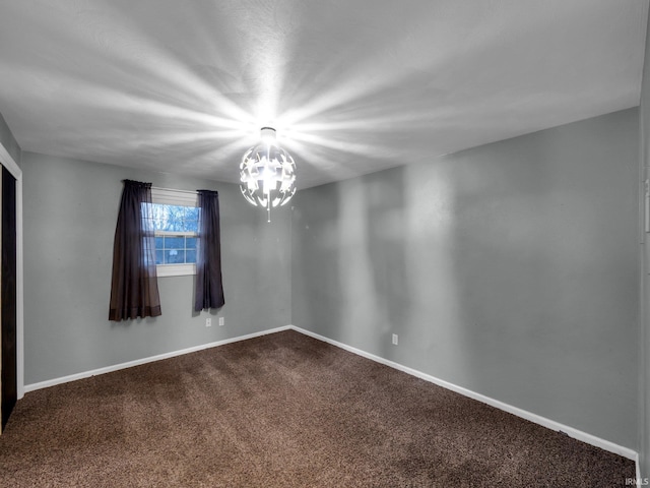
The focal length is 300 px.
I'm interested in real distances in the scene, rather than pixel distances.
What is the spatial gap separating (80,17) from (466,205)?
3021mm

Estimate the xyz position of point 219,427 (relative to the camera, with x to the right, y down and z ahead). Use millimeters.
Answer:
(-856, 1493, 2480)

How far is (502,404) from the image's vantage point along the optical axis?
2744mm

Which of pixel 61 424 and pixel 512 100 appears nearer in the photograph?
pixel 512 100

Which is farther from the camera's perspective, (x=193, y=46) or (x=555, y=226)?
(x=555, y=226)

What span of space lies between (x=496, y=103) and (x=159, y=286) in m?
4.04

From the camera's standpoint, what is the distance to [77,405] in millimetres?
2799

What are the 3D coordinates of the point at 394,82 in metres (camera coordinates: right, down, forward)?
(0.40, -0.93, 1.76)

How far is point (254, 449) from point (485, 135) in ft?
10.2

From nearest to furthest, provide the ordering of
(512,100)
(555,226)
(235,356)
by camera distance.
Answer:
(512,100), (555,226), (235,356)

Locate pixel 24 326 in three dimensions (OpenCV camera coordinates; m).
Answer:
(-3.01, 0.83, 3.06)

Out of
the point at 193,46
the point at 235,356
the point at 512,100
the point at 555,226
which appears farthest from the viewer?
the point at 235,356

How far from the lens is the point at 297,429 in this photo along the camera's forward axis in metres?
2.45

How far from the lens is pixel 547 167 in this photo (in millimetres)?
2479

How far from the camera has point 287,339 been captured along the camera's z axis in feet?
15.4

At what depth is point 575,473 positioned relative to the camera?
1.98m

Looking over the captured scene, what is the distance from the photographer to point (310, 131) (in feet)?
8.17

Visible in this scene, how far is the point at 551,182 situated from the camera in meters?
2.46

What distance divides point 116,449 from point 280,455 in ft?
3.93

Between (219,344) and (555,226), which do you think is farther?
(219,344)

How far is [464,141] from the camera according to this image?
110 inches

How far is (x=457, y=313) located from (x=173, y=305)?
3478mm

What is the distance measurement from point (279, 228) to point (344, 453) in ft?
11.6
